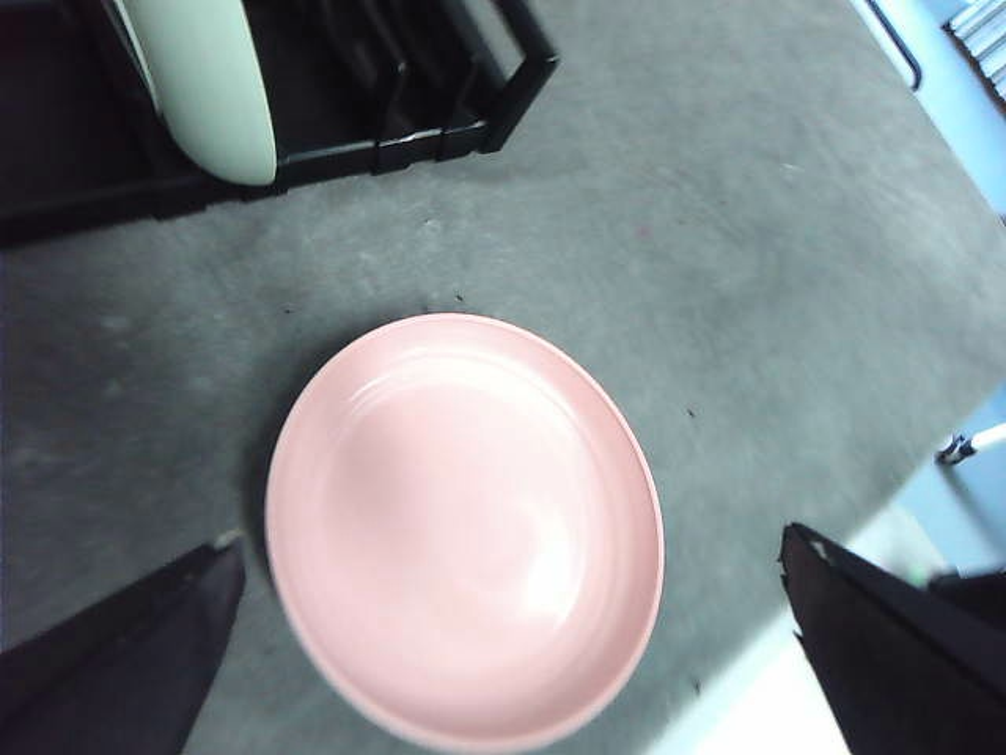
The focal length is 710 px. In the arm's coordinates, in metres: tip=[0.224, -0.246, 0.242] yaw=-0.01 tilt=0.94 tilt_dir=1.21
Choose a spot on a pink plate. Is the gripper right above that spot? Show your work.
Pink plate: pixel (466, 534)
Going straight down, the gripper lands at: (296, 686)
Gap right in the picture ≈ 0.069 m
Gap up in the picture ≈ 0.070 m
Picture right, in the arm's axes = (cos(yaw), sin(yaw)) = (cos(-0.01), sin(-0.01)) = (1.000, -0.010)
Picture up, in the arm's axes = (-sin(yaw), cos(yaw)) = (0.010, 1.000)
Move = gap right * picture right + gap up * picture up = 0.069 * (1.000, -0.010) + 0.070 * (0.010, 1.000) = (0.070, 0.069) m
New position = tip + move = (0.224, -0.246) + (0.070, 0.069) = (0.294, -0.177) m
Length of the move = sqrt(0.070^2 + 0.069^2) = 0.098 m
Lined up (within 0.02 m)? 0.098 >= 0.02, so no
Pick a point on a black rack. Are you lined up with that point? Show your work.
Black rack: pixel (379, 85)
Going straight down, the gripper lands at: (296, 686)
Gap right in the picture ≈ -0.009 m, ignoring height (the point only appears right of the landing spot because of the viewpoint)
Gap up in the picture ≈ 0.283 m
Picture right, in the arm's axes = (cos(yaw), sin(yaw)) = (cos(-0.01), sin(-0.01)) = (1.000, -0.010)
Picture up, in the arm's axes = (-sin(yaw), cos(yaw)) = (0.010, 1.000)
Move = gap right * picture right + gap up * picture up = -0.009 * (1.000, -0.010) + 0.283 * (0.010, 1.000) = (-0.006, 0.283) m
New position = tip + move = (0.224, -0.246) + (-0.006, 0.283) = (0.218, 0.037) m
Length of the move = sqrt((-0.006)^2 + 0.283^2) = 0.283 m
Lined up (within 0.02 m)? 0.283 >= 0.02, so no
